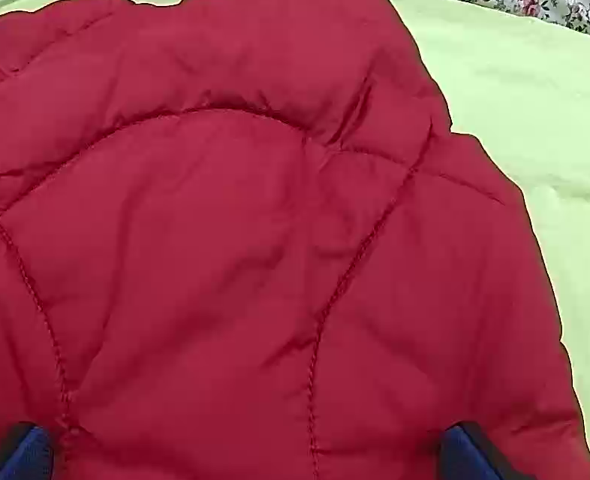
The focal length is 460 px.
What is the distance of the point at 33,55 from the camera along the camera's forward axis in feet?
0.605

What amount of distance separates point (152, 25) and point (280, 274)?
0.134m

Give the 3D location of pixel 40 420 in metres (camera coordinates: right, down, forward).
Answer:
(-0.057, 0.040, 0.087)

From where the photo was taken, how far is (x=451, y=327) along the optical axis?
0.112 metres

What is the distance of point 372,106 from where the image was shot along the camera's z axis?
0.570 ft

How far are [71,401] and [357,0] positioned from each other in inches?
8.91

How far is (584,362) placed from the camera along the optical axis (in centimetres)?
19.8

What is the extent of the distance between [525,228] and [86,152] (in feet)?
0.460

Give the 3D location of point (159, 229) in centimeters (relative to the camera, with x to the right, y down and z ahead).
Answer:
(-3.5, -0.3, 11.6)

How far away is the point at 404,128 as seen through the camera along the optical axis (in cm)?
16.8

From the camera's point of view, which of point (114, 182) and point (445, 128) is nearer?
point (114, 182)

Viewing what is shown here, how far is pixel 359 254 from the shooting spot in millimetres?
125

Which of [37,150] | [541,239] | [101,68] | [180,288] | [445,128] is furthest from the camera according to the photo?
[541,239]

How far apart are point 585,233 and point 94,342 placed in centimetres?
29.0

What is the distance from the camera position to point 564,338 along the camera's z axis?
0.678 ft

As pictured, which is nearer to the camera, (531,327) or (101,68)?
(531,327)

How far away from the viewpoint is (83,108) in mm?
141

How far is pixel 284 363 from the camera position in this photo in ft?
0.331

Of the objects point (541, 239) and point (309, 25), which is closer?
point (309, 25)

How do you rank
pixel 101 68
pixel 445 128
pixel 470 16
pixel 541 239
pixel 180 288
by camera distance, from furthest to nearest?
pixel 470 16, pixel 541 239, pixel 445 128, pixel 101 68, pixel 180 288

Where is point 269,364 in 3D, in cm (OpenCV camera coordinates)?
(-0.6, 2.8, 10.0)

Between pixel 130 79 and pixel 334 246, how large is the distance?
0.311ft

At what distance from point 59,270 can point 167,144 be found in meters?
0.053
